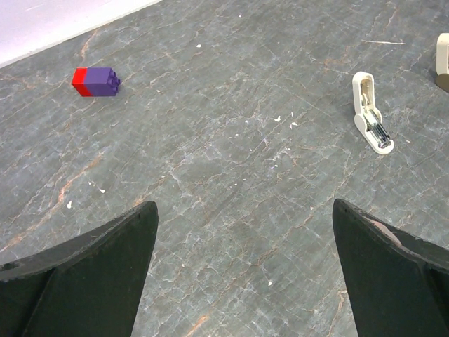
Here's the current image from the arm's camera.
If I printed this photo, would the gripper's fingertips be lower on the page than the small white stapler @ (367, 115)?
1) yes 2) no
1
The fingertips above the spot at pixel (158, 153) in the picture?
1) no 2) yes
1
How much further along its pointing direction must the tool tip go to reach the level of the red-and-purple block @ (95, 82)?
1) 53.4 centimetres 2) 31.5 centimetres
2
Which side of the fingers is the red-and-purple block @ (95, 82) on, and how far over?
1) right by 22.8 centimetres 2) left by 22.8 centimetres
2
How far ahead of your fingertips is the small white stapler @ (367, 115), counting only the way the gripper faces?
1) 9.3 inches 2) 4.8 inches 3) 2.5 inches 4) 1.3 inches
1
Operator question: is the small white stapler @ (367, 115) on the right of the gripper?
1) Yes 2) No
1
